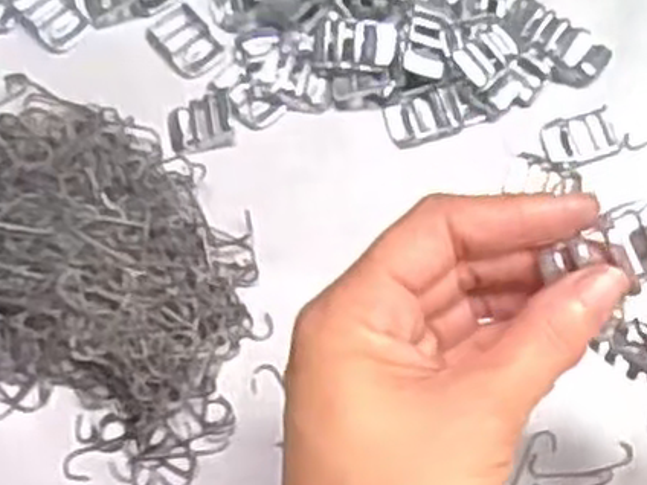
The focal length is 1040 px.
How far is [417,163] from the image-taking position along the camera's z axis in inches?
20.91

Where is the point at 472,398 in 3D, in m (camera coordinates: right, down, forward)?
(0.035, 0.036, 0.241)

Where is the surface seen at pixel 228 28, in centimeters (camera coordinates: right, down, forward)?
(-4.7, -11.2, 57.2)

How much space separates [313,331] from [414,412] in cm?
3.3

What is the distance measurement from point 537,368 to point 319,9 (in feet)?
1.112

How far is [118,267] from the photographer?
49.3 cm

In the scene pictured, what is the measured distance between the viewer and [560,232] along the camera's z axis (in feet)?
0.866

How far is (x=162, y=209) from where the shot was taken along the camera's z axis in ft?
1.698

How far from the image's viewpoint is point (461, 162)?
0.526 meters

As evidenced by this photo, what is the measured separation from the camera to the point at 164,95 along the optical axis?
22.17 inches

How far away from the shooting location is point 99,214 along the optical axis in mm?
503

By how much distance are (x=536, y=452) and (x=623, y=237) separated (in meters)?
0.233

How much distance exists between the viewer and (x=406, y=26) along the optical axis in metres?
0.527

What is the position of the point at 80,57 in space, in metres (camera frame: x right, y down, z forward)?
(-0.120, -0.095, 0.579)

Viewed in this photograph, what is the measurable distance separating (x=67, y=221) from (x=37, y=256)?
0.066ft

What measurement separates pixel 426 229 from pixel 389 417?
0.164 ft

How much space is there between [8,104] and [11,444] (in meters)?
0.173

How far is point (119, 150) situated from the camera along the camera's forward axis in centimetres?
53.4
